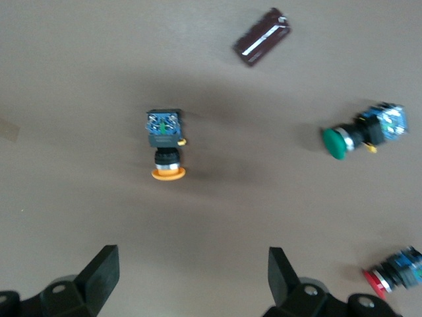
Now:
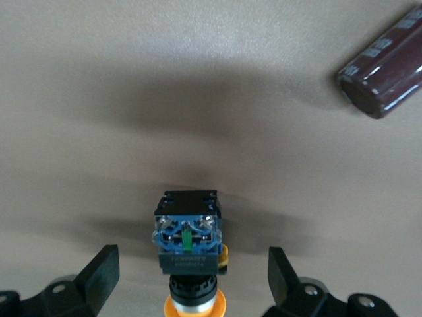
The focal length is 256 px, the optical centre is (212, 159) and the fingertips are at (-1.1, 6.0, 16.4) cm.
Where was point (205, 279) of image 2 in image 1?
[172, 152]
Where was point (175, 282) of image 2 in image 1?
[157, 153]
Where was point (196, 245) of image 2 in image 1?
[167, 130]
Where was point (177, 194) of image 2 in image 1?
[159, 109]
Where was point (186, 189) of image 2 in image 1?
[164, 108]
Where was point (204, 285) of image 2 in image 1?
[172, 155]
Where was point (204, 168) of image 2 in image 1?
[173, 97]
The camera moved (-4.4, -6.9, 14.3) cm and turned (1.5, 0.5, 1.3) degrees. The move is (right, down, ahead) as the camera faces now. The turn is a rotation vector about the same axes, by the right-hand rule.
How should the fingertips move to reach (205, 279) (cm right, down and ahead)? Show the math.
Same point in image 1: (172, 152)
Lens distortion: small
Corrected for the turn = (172, 152) rotated by (-1.5, -0.5, -1.3) degrees = (170, 160)
Disparity in y = 160 − 279 = -119 px
Pixels from centre = 160 − 159 = 1 px
Depth = (focal length × move down − pixels from centre × move ahead) ÷ disparity = (256 × (-6.9) − 1 × 14.3) ÷ (-119) = (-1766.4 − 14.3) ÷ (-119) = -1780.7 ÷ (-119) = 15.0 cm
Right of the camera = (x − centre x) × depth ÷ focal length = (205 − 212) × 15.0 ÷ 256 = -0.4 cm
Down from the camera = (y − centre y) × depth ÷ focal length = (279 − 159) × 15.0 ÷ 256 = 7.0 cm
Offset = (right, down, depth) − fingertips = (-0.4, 7.0, 15.0) − (-1.1, 6.0, 16.4) = (0.7, 1.0, -1.4) cm
Between the fingers? yes
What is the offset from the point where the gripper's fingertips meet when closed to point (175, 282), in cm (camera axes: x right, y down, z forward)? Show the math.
Same point in image 1: (157, 153)
Lens distortion: small
Corrected for the turn = (157, 153) rotated by (-1.5, -0.5, -1.3) degrees = (155, 161)
Disparity in y = 161 − 282 = -121 px
Pixels from centre = 161 − 159 = 2 px
Depth = (focal length × move down − pixels from centre × move ahead) ÷ disparity = (256 × (-6.9) − 2 × 14.3) ÷ (-121) = (-1766.4 − 28.6) ÷ (-121) = -1795 ÷ (-121) = 14.8 cm
Right of the camera = (x − centre x) × depth ÷ focal length = (175 − 212) × 14.8 ÷ 256 = -2.1 cm
Down from the camera = (y − centre y) × depth ÷ focal length = (282 − 159) × 14.8 ÷ 256 = 7.1 cm
Offset = (right, down, depth) − fingertips = (-2.1, 7.1, 14.8) − (-1.1, 6.0, 16.4) = (-1.0, 1.1, -1.6) cm
Between the fingers? maybe
